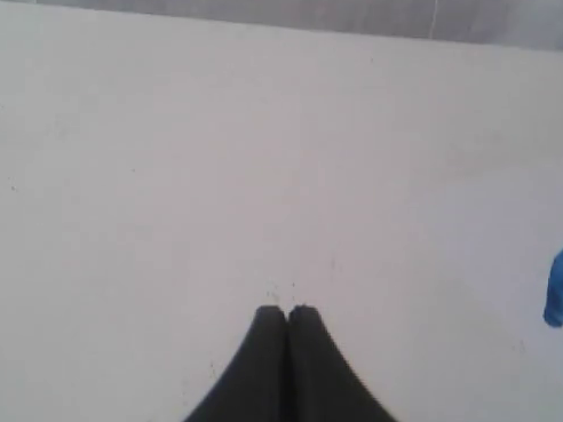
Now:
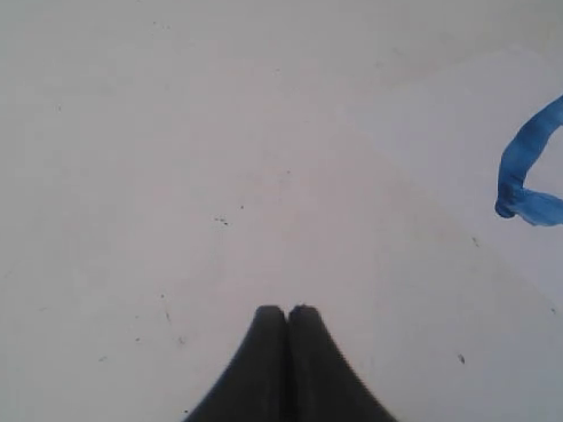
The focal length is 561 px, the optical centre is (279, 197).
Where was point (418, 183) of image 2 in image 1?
[467, 281]
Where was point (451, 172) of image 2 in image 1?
[500, 273]
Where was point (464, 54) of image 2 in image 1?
[518, 157]
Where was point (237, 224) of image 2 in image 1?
[289, 301]
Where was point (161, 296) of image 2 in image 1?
[213, 364]
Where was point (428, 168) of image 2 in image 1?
[478, 267]
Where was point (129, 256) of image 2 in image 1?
[186, 321]
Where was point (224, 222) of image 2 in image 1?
[277, 297]
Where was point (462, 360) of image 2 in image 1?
out of view
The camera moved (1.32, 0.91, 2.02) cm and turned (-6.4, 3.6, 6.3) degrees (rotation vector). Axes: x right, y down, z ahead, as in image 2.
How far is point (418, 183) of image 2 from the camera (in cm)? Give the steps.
Same point in image 1: (467, 281)
Lens distortion: small
Without the rotation = (467, 281) rotated by (6.4, -3.6, -6.3) degrees = (432, 198)
Shift in y = 198 − 183 = 15 px
Pixels from centre = 198 − 197 = 1 px
Depth = (focal length × move down − pixels from centre × move ahead) ÷ shift = (561 × 0.91 − 1 × 2.02) ÷ 15 = (510.51 − 2.02) ÷ 15 = 508.49 ÷ 15 = 33.9 cm
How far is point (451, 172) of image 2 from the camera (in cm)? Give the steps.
Same point in image 1: (500, 273)
Lens distortion: small
Without the rotation = (500, 273) rotated by (6.4, -3.6, -6.3) degrees = (462, 187)
Shift in y = 187 − 172 = 15 px
Pixels from centre = 187 − 197 = -10 px
Depth = (focal length × move down − pixels from centre × move ahead) ÷ shift = (561 × 0.91 − (-10) × 2.02) ÷ 15 = (510.51 − (-20.2)) ÷ 15 = 530.71 ÷ 15 = 35.4 cm
